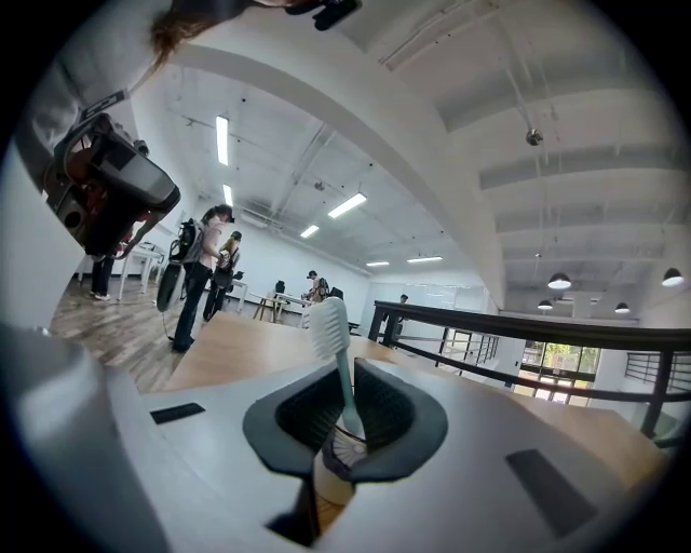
Looking at this photo, what's the depth of the spot at column 476, row 232 (meters)? Digits only.
=> 2.42
What is the distance between the spot at column 283, row 250 and the spot at column 348, row 191, measured point to point (meters)? Digits only.
=> 3.90
how far apart the spot at column 482, row 181 and the spot at column 476, row 232
Use meters. Digits only.
=> 1.30
How far away from the viewer does the spot at column 267, row 359 sit (meters)? Digits only.
=> 0.34
How far into the scene is the spot at column 283, row 250, counting from the camera (meters)? Digits only.
=> 6.64
The spot at column 476, row 226 or the spot at column 244, row 346, farther from camera?
=> spot at column 476, row 226
How far back from the lens is the spot at column 482, row 181 (meters)? Digits only.
=> 2.55
Distance from camera to the spot at column 348, row 191: does it exceed 2.9 metres? Return a boolean.
=> True
